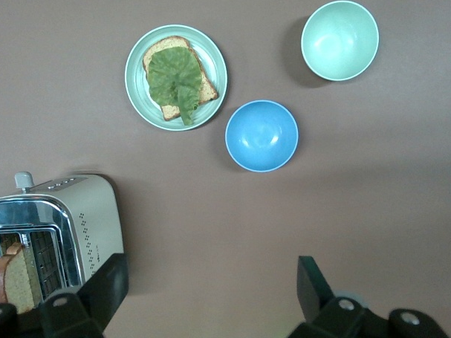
Q: in gripper-cam coordinates, is the blue bowl at <262, 129> an up move or a down move?
A: Up.
Q: What's the depth to the blue bowl at <262, 129>? A rough figure will do.
A: Around 58 cm.
Q: I'm aiming for the blue bowl at <262, 129>: left or right from here?
A: Right.
